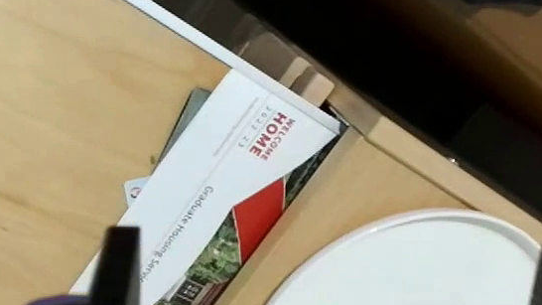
Find the distance between the point at (x=493, y=67) and the camera. (in inches) Leave out the unit.
24.3
Tell me which of the point at (x=230, y=189) and the point at (x=170, y=4) sits nearer to the lens.
point at (x=230, y=189)
Please tell me the depth of the point at (x=161, y=278) as seen from the camera. (in inches) Leave out the unit.
20.8
Between the point at (x=161, y=278) and the point at (x=102, y=0), how far is it (inches)? Leave out the unit.
8.2
Find the distance between the point at (x=230, y=189) and the point at (x=8, y=126). (in inches) Leave out the unit.
6.2
